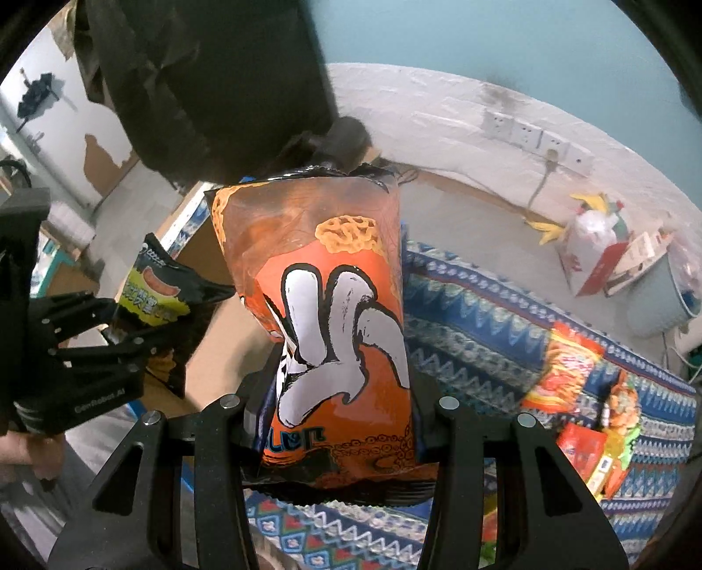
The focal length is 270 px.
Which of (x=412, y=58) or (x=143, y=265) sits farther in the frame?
(x=412, y=58)

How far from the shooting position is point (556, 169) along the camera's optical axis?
534mm

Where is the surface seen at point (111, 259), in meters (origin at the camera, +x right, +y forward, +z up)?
(-1.333, 1.159, 0.143)

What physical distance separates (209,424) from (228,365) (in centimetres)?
29.0

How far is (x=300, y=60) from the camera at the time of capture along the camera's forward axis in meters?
0.58

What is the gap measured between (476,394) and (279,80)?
2.680 feet

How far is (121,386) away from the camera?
0.10 meters

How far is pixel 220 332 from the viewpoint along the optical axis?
34.8cm

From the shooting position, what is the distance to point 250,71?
49.4cm

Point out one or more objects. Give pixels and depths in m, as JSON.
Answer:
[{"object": "orange snack bag", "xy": [334, 316], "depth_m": 0.082}]

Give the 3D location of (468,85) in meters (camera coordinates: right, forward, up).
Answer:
(0.339, 0.511, 0.523)

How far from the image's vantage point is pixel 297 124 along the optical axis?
0.73 metres

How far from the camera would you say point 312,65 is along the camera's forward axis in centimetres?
62.2

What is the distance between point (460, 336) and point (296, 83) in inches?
30.70

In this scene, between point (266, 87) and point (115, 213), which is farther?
point (115, 213)

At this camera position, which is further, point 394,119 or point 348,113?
point 348,113

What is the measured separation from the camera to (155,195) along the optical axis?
51.80 inches

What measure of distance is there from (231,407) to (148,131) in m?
0.77
